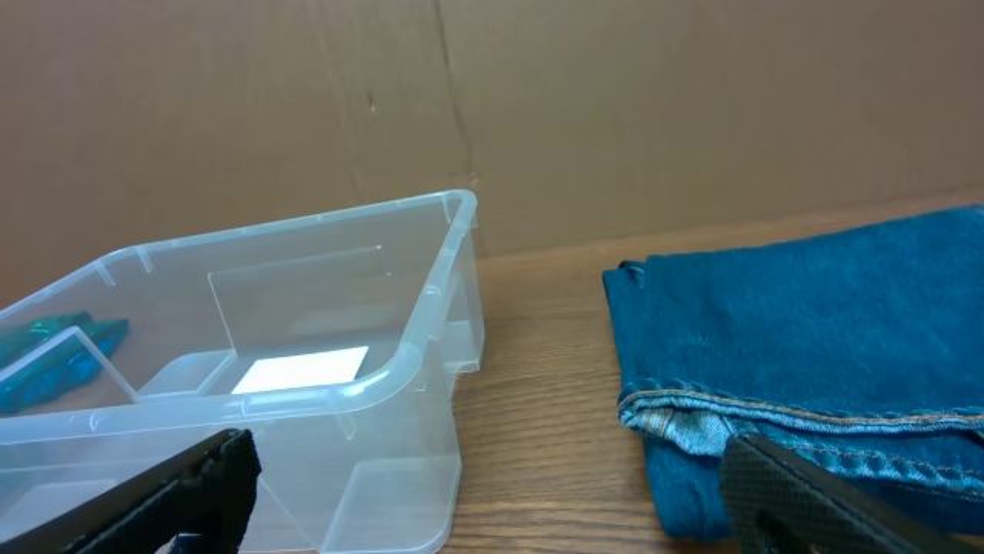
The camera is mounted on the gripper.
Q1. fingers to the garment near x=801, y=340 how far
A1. 29.4 centimeters

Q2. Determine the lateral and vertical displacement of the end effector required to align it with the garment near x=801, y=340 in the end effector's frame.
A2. 19.6 centimeters right, 9.6 centimeters down

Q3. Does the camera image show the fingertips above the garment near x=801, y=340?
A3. no

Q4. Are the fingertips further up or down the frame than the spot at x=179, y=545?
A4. up

